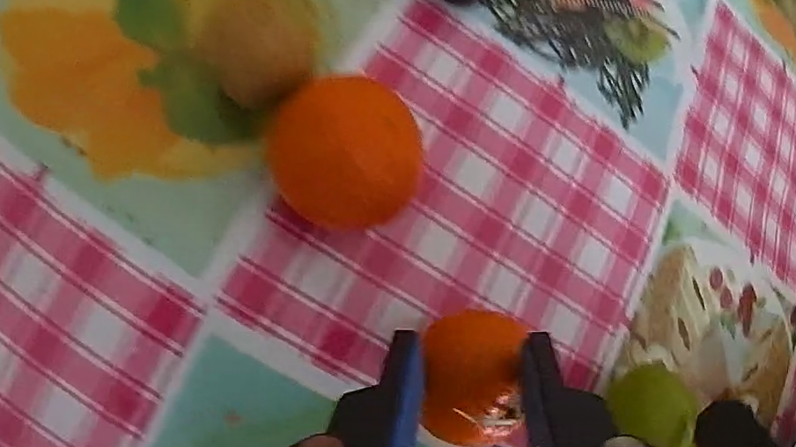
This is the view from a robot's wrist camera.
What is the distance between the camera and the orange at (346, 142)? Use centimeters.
It's roughly 12.5 centimeters from the lens.
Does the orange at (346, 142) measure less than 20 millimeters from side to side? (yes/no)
no
